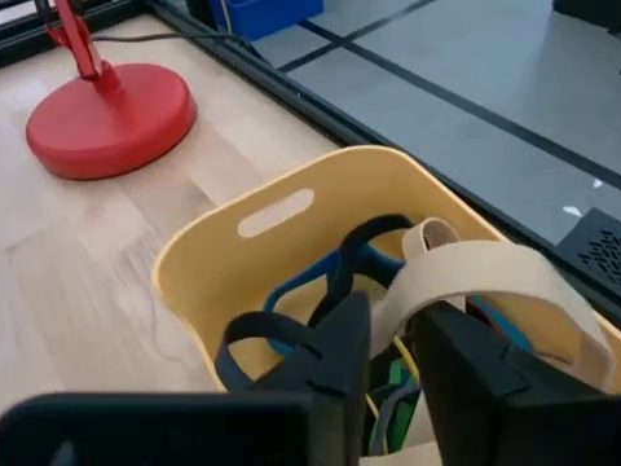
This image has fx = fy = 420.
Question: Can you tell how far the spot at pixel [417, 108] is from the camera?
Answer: 67.6 in

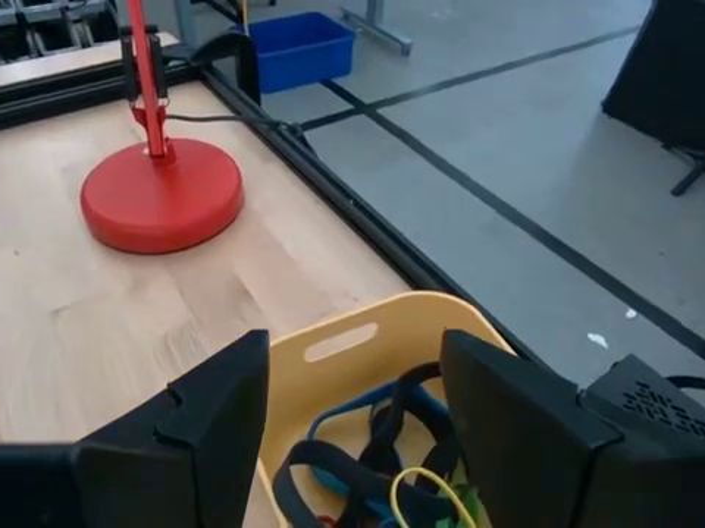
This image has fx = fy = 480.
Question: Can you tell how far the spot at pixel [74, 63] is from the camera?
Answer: 24.1 in

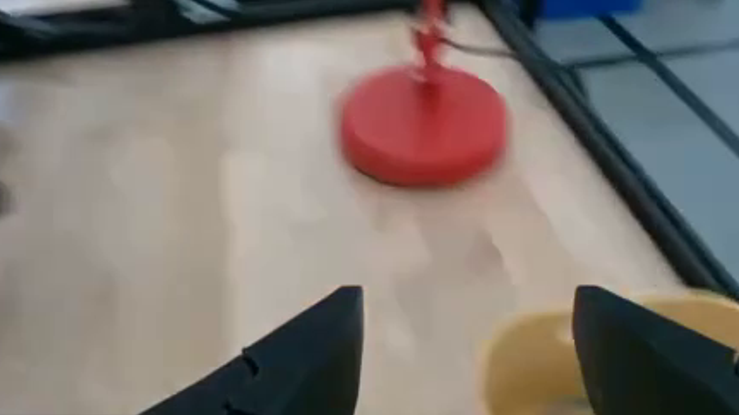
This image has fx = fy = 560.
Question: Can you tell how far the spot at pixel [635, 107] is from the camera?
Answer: 73.2 in

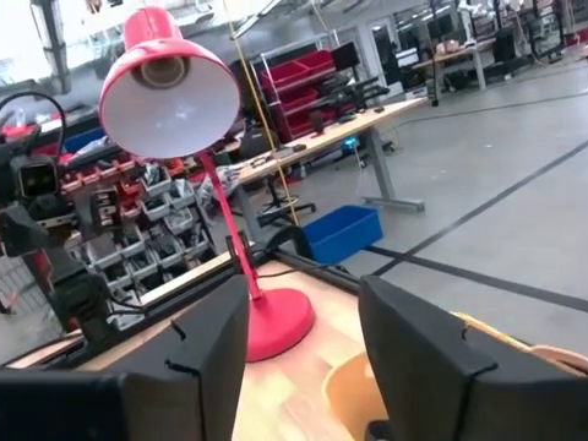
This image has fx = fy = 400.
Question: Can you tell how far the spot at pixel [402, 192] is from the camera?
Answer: 135.5 in

